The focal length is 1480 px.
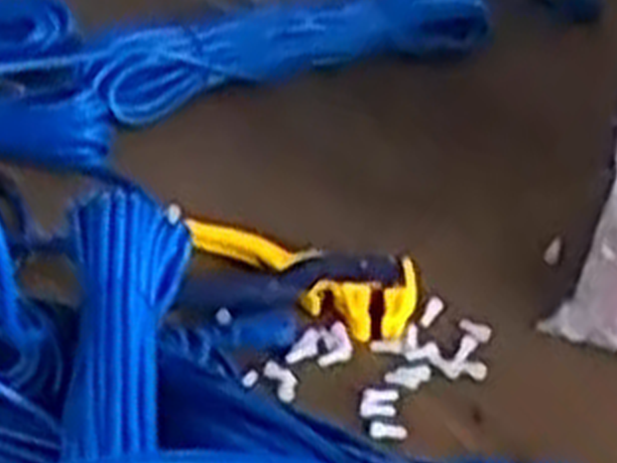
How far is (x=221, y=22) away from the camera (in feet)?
4.202

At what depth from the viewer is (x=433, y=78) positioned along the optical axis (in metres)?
1.354

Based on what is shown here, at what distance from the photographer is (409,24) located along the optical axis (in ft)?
4.243

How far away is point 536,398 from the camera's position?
92.8cm

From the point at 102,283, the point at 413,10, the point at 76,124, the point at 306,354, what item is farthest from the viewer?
the point at 413,10

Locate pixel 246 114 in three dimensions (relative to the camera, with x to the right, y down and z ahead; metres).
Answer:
(-0.051, -0.097, 1.230)

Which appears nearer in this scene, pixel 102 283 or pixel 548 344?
pixel 102 283

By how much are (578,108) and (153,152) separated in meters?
0.419

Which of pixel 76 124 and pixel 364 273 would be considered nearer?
pixel 364 273

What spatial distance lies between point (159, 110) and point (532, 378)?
1.372 feet

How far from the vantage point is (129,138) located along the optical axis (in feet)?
3.859

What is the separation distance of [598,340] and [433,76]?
17.65 inches

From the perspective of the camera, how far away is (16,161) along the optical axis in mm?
1130

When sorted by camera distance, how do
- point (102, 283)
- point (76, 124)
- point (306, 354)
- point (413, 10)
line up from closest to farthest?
point (102, 283)
point (306, 354)
point (76, 124)
point (413, 10)

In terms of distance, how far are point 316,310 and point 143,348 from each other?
0.174m

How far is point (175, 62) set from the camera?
48.35 inches

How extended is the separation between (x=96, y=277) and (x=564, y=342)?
0.319m

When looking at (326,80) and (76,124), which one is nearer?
(76,124)

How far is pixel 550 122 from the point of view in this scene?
1.372 meters

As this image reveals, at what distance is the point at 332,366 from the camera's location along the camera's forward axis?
953mm

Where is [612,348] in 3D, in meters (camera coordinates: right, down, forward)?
(0.195, 0.076, 0.968)

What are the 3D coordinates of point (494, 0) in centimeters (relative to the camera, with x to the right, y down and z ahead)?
(17.0, -21.1, 138.0)

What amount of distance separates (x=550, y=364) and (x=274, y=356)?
0.580 ft
